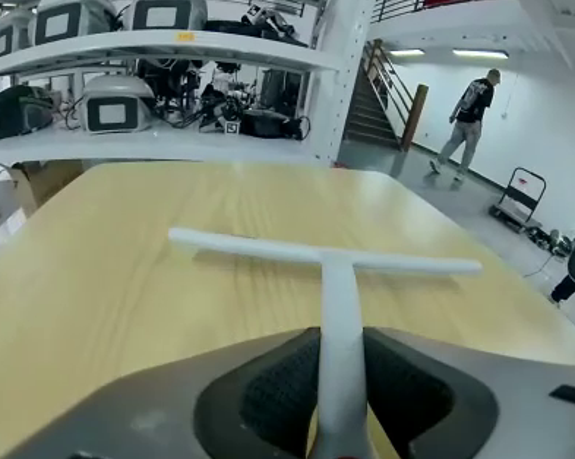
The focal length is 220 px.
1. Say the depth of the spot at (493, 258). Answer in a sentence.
The picture puts the spot at (493, 258) at a depth of 8.4 inches.
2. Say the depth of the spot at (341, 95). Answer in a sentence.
The picture puts the spot at (341, 95) at a depth of 30.0 inches.
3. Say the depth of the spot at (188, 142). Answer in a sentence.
The picture puts the spot at (188, 142) at a depth of 34.2 inches.
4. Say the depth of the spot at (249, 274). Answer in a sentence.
The picture puts the spot at (249, 274) at a depth of 6.9 inches.
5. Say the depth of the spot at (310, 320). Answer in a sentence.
The picture puts the spot at (310, 320) at a depth of 5.6 inches.
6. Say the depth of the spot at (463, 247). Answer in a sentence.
The picture puts the spot at (463, 247) at a depth of 9.0 inches.
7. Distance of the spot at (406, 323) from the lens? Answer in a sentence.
The estimated depth of the spot at (406, 323) from the camera is 5.4 inches.
